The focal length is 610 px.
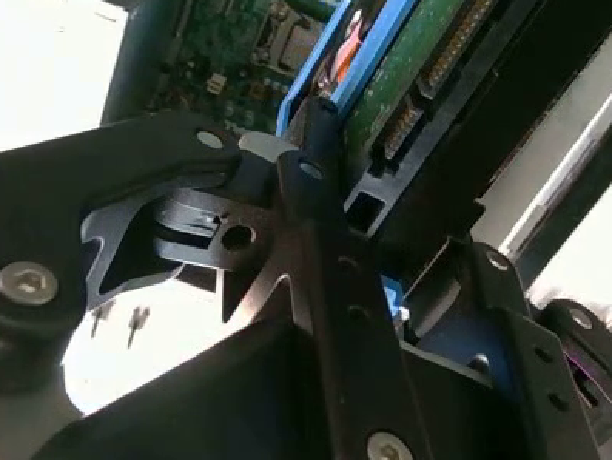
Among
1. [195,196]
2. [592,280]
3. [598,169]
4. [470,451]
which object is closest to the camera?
[470,451]

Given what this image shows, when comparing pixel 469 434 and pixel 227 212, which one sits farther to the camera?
pixel 227 212

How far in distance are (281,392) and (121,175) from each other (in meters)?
0.041

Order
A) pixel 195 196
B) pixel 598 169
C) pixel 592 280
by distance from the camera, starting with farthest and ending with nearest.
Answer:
pixel 592 280
pixel 598 169
pixel 195 196

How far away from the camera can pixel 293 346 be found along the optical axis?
0.084m

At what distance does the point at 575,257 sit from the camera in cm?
54.2

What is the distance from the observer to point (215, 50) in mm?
446

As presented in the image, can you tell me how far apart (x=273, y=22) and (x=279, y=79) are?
1.68 inches

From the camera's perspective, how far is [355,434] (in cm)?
6.7

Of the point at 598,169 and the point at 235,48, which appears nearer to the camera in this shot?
the point at 598,169

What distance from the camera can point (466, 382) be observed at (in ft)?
0.300

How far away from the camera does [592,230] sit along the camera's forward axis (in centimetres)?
52.7

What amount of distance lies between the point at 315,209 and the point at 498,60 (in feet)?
0.142

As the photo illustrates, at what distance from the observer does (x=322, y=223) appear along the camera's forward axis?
101 mm

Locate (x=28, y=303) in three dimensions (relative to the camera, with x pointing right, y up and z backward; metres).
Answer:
(-0.031, -0.008, -0.069)

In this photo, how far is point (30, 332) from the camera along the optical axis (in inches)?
2.63

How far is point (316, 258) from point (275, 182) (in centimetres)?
3.0

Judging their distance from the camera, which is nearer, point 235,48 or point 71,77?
point 71,77

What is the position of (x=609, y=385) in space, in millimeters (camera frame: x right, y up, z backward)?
(53, -27, -106)

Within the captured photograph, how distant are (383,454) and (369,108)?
89mm

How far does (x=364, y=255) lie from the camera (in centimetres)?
9.7

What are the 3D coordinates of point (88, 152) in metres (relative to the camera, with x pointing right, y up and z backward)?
(-0.033, 0.012, -0.094)

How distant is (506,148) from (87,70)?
0.257 meters
